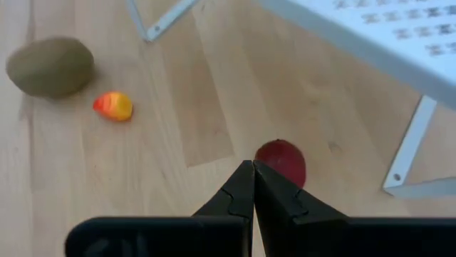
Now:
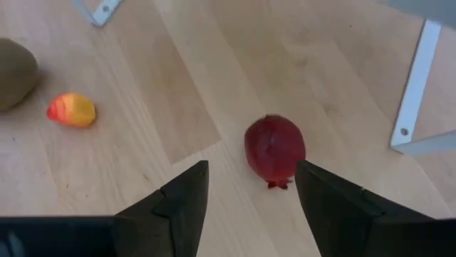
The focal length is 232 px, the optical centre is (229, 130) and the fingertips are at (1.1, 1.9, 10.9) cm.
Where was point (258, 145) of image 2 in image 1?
[267, 164]
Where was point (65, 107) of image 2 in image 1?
[110, 102]
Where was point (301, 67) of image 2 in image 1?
[313, 105]
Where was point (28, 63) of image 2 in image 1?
[89, 61]
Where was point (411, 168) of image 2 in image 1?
[398, 210]
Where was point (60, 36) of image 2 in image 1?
[117, 45]
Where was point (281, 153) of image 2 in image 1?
[285, 173]
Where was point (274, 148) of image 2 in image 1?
[279, 169]
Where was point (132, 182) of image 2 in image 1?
[151, 177]
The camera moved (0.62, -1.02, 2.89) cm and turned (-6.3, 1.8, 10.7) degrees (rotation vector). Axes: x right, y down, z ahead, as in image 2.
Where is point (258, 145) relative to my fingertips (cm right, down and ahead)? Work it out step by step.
Same point in image 1: (267, 164)
Lens distortion: small, but the shift is too small to rely on once the turn is undone
Depth ≈ 15.7 cm
Right of the camera = (x − centre x) × depth ÷ focal length = (258 − 229) × 15.7 ÷ 232 = 2.0 cm
Down from the camera = (y − centre y) × depth ÷ focal length = (145 − 130) × 15.7 ÷ 232 = 1.0 cm
Offset = (right, down, depth) − fingertips = (2.0, 1.0, 15.7) − (1.1, 1.9, 10.9) = (0.9, -0.9, 4.8) cm
If I closed now, would that point be between the fingertips? no
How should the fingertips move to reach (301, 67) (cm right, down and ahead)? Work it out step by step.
Same point in image 1: (313, 105)
Lens distortion: small
With the camera's turn undone = (313, 105) rotated by (6.3, -1.8, -10.7) degrees = (298, 65)
Disparity in x = 298 − 301 = -3 px, too small to triangulate
Depth ≈ 21.5 cm
Right of the camera = (x − centre x) × depth ÷ focal length = (301 − 229) × 21.5 ÷ 232 = 6.7 cm
Down from the camera = (y − centre y) × depth ÷ focal length = (67 − 130) × 21.5 ÷ 232 = -5.8 cm
Offset = (right, down, depth) − fingertips = (6.7, -5.8, 21.5) − (1.1, 1.9, 10.9) = (5.6, -7.7, 10.6) cm
If I closed now, would that point be between the fingertips? no
